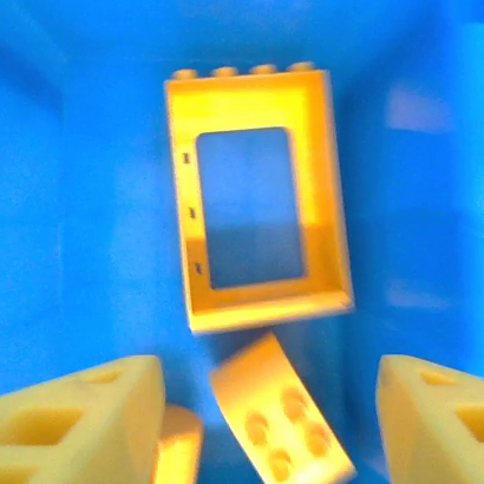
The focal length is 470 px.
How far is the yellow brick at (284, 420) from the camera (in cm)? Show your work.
Actual span ≈ 3.2 cm
Edge pixels: (242, 447), (314, 403)
Span in pixels = √((314 - 242)² + (447 - 403)²) = 84 px
Depth = focal length × actual span / span in pixels = 470 × 3.2 / 84 = 17.9 cm
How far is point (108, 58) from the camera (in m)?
0.20
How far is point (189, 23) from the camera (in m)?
0.18
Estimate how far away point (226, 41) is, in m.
0.19
